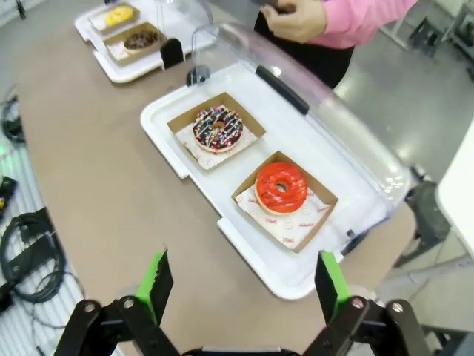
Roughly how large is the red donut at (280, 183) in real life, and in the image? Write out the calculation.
True size ≈ 8.8 cm
Edges: (255, 188), (306, 188)
Apparent size = 306 - 255 = 51 px
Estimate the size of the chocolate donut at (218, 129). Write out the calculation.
True size ≈ 9.4 cm
Edges: (194, 136), (241, 121)
Apparent size = √((241 - 194)² + (136 - 121)²) = 49 px
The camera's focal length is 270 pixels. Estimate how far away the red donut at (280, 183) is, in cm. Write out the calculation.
Depth = focal length × true size / apparent size = 270 × 8.8 / 51 = 46.6 cm
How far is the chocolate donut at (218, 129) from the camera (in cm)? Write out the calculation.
Depth = focal length × true size / apparent size = 270 × 9.4 / 49 = 51.8 cm
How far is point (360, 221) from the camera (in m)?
0.465
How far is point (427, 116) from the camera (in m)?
1.948
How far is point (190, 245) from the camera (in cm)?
43.3
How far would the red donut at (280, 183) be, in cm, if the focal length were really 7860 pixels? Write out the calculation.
Depth = focal length × true size / apparent size = 7860 × 8.8 / 51 = 1356.2 cm
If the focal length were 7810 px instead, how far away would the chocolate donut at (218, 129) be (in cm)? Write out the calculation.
Depth = focal length × true size / apparent size = 7810 × 9.4 / 49 = 1498.2 cm
